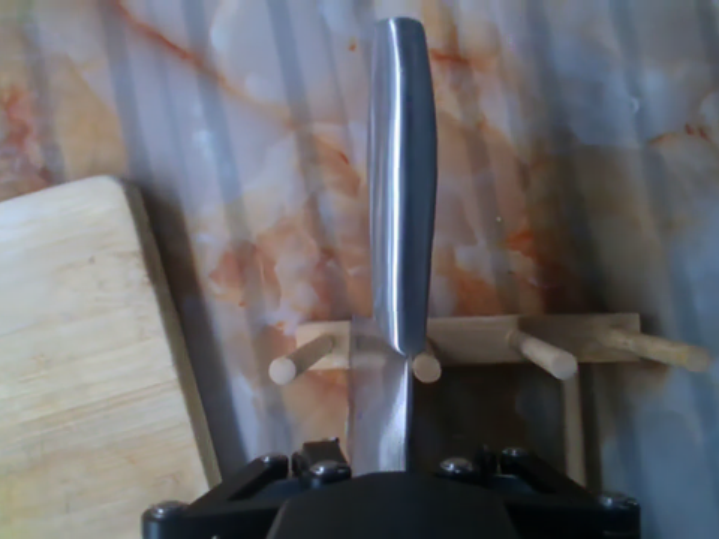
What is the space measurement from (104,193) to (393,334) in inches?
6.29

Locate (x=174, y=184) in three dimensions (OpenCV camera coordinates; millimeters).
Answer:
(-88, -41, 331)

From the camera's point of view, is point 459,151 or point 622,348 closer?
point 622,348

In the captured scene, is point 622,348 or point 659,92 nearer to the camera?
point 622,348

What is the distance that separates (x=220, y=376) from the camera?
32.7cm

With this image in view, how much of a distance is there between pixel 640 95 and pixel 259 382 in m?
0.227

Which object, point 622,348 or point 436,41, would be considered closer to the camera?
point 622,348

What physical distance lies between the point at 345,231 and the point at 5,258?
0.499 ft

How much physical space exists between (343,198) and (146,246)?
0.093m

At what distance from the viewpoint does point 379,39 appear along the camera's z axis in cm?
24.2

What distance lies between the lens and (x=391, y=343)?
0.233 meters

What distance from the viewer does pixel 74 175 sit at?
33.4 cm

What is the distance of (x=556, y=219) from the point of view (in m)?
0.317

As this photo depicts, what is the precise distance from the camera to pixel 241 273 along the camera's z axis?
32.8cm

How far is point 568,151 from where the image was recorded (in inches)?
12.47

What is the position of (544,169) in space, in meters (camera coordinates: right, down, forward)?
(0.088, -0.048, 0.317)

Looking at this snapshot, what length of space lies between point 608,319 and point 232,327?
17.5cm

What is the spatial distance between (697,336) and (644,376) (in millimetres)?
31

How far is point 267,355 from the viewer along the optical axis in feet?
1.070

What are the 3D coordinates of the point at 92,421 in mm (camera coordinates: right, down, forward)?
(-119, 68, 313)

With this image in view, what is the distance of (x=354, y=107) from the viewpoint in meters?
0.325
